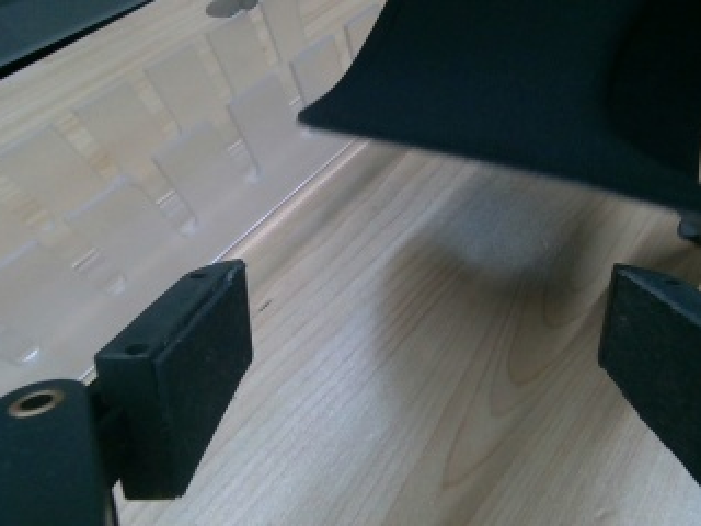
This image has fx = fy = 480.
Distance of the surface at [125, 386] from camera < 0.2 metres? yes
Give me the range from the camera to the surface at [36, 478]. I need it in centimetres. about 6.2 centimetres
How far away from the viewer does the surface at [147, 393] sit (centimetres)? about 8.1 centimetres
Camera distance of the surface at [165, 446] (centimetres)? about 8.1 centimetres
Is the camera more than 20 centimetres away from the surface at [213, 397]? no
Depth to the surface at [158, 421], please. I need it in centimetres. about 8.1 centimetres
